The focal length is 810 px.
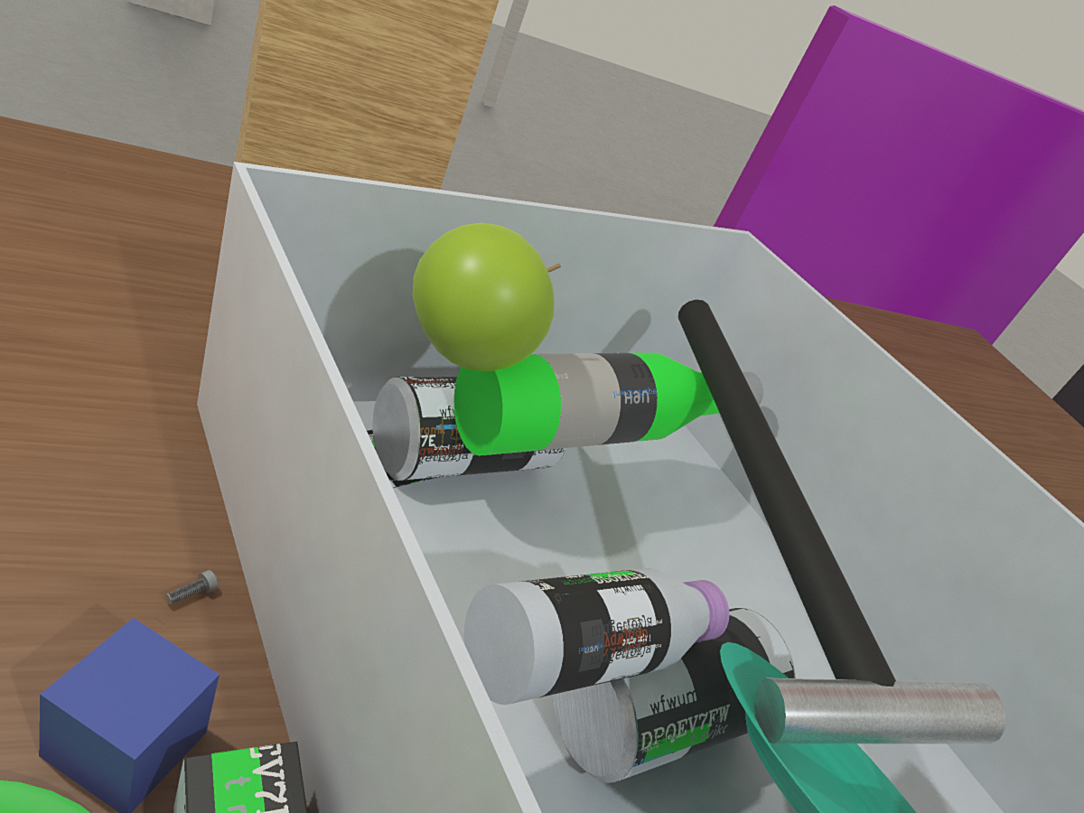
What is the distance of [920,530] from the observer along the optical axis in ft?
1.767

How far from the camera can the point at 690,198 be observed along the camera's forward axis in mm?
3316

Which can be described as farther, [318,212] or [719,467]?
[719,467]

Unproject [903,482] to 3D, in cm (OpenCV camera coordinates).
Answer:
(24.3, 5.1, 54.7)

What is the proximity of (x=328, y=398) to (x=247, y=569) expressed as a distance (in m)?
0.161

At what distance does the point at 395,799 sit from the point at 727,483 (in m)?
0.447

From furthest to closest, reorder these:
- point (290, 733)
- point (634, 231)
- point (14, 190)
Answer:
point (14, 190) > point (634, 231) > point (290, 733)

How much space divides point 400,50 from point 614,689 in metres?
1.452

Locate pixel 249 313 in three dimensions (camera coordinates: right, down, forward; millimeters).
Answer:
(-149, -47, 416)

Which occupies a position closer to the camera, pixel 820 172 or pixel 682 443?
pixel 682 443

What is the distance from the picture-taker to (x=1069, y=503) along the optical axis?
2.900 ft

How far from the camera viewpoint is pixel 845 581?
0.410 metres

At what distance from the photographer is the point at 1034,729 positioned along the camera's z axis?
482mm

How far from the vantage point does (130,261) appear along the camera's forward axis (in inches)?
24.43

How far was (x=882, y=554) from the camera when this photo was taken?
0.562 meters

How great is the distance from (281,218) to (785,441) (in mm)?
397

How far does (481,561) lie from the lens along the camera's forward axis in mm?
506

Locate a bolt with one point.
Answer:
(202, 584)
